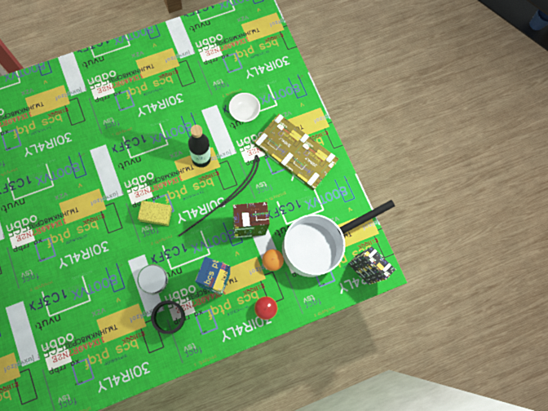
Give me the depth of the bowl near x=245, y=107.
A) 2.26 meters
B) 0.77 meters
C) 1.58 meters
D) 1.11 meters
C
Does the sponge near x=155, y=213 appear deeper in the image than the spot at x=365, y=177?
A) No
B) Yes
A
How far is the pot near x=320, y=241 from me, looking through this camera?
A) 1.50 meters
B) 0.82 meters
A
Measure the sponge near x=155, y=213 to the bowl near x=245, y=107, straight line.
A) 1.94 meters
B) 0.45 meters
C) 0.93 meters
D) 0.21 meters
B
Of the spot at x=195, y=7 and the spot at x=293, y=143, which is a longer way from the camera?
A) the spot at x=195, y=7
B) the spot at x=293, y=143
A
